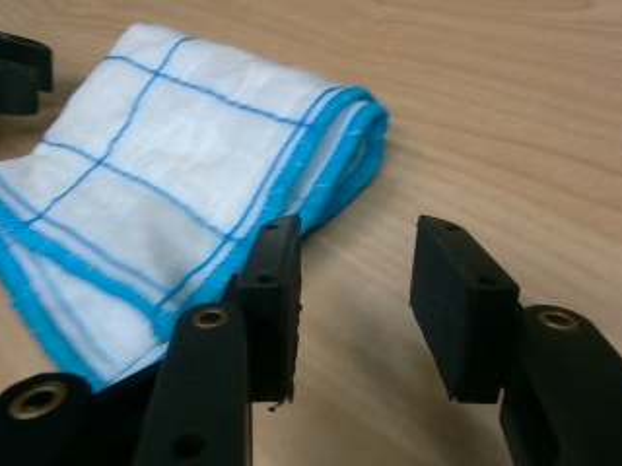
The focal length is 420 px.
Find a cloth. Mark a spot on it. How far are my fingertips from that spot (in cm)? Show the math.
Where the fingertips would meet: at (349, 265), depth ~ 11.2 cm
Cloth: at (203, 140), depth ~ 15.9 cm
Ahead = object depth - fingertip depth = 15.9 - 11.2 = 4.7 cm
Right of the fingertips ~ -5.1 cm
Down from the fingertips ~ -4.4 cm
Total distance = sqrt(ahead**2 + right**2 + down**2) = sqrt(4.7**2 + (-5.1)**2 + (-4.4)**2) = 8.2 cm
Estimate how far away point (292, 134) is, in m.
0.146
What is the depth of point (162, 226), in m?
0.145
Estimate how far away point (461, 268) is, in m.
0.074
